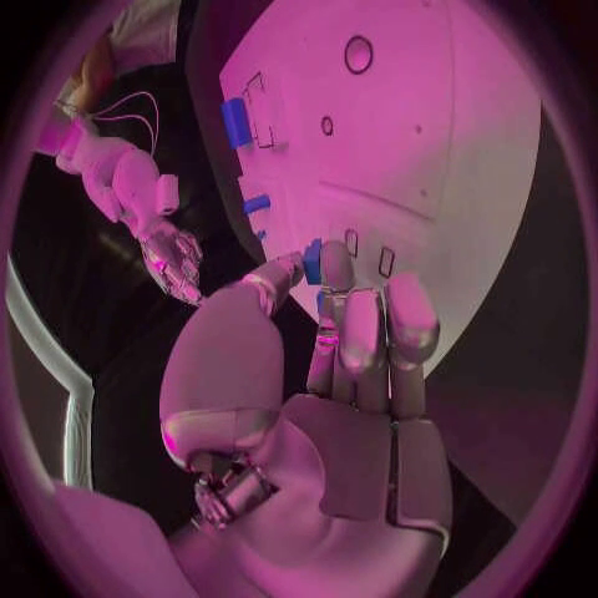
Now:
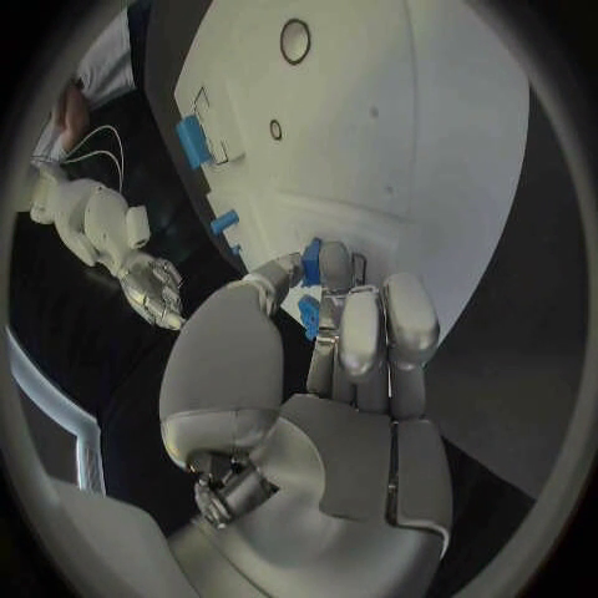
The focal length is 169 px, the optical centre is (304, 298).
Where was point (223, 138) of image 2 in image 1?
[272, 124]
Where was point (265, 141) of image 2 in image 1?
[315, 134]
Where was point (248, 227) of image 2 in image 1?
[278, 213]
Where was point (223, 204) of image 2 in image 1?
[256, 187]
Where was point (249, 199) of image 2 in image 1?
[286, 186]
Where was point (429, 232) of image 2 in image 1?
[452, 235]
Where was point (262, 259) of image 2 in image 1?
[285, 248]
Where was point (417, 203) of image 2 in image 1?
[445, 210]
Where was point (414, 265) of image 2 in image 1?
[436, 264]
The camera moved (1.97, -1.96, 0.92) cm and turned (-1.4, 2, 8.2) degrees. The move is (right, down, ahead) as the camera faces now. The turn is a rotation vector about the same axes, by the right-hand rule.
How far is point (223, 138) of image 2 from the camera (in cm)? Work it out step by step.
Same point in image 1: (272, 124)
Lens distortion: too large to triangulate
Depth ~ 12.6 cm
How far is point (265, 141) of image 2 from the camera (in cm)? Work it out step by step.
Same point in image 1: (315, 134)
Lens distortion: too large to triangulate
Depth ~ 11.7 cm
